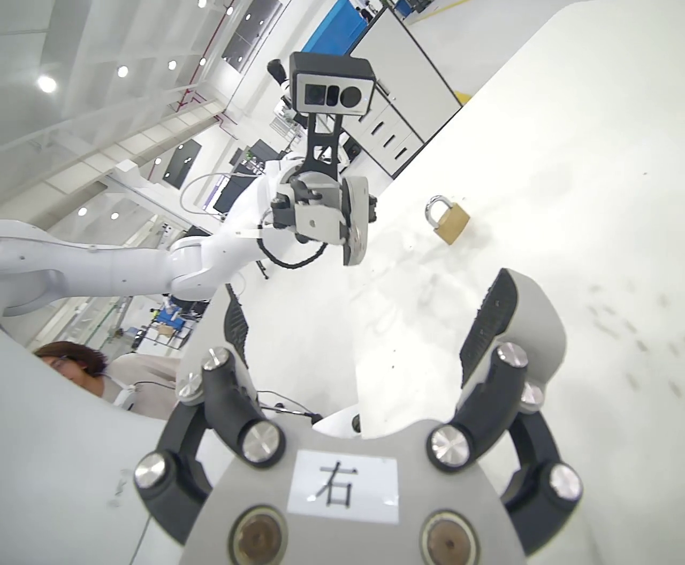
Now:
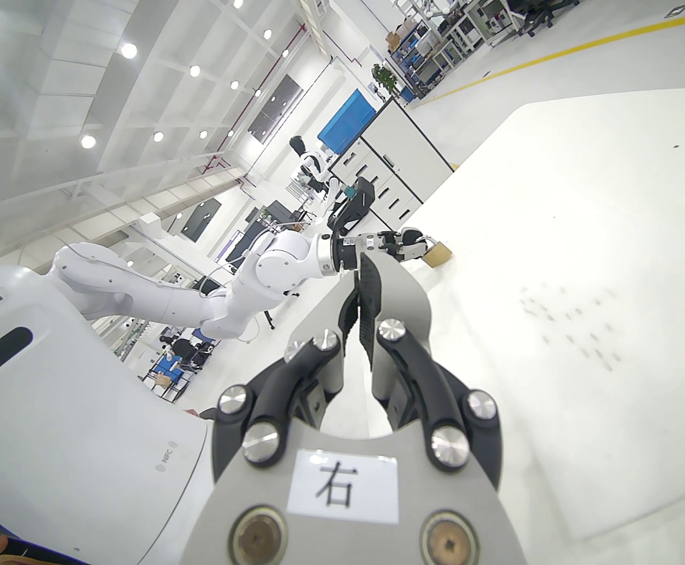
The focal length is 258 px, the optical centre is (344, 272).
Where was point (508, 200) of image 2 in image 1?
[560, 140]
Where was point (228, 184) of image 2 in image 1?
[206, 122]
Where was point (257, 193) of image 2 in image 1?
[238, 132]
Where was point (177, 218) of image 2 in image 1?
[156, 163]
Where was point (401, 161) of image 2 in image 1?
[397, 88]
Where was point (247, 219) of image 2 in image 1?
[231, 162]
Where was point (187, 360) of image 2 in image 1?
[186, 310]
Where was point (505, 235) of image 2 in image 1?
[559, 194]
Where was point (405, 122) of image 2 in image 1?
[403, 36]
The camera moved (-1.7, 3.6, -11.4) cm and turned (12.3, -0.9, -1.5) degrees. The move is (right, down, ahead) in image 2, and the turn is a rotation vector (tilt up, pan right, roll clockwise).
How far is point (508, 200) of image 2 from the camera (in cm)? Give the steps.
In image 1: (560, 140)
Lens distortion: too large to triangulate
Estimated depth ≈ 39.9 cm
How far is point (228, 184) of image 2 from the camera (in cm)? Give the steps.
In image 1: (206, 122)
Lens distortion: too large to triangulate
Estimated depth ≈ 542.1 cm
